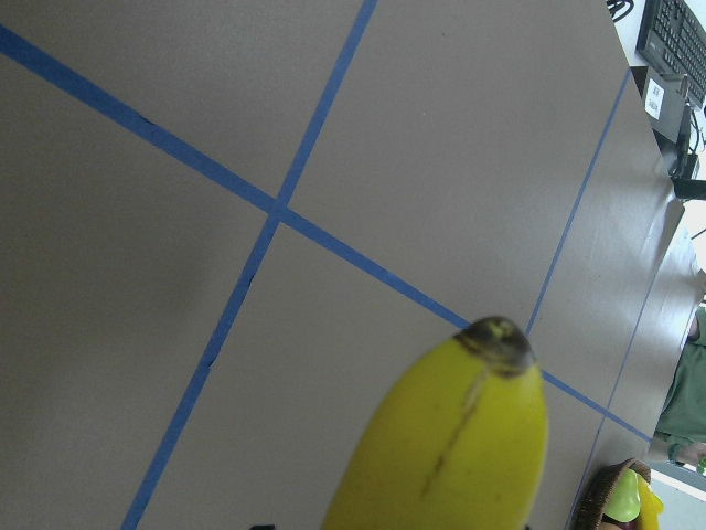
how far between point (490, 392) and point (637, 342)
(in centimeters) Around 93.4 centimeters
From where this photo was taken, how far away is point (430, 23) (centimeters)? Around 38.1 centimeters
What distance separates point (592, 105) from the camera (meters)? Around 0.596 meters
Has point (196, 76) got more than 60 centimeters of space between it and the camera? Nope
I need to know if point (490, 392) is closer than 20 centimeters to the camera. Yep
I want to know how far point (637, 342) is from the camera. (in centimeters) Around 91.6 centimeters
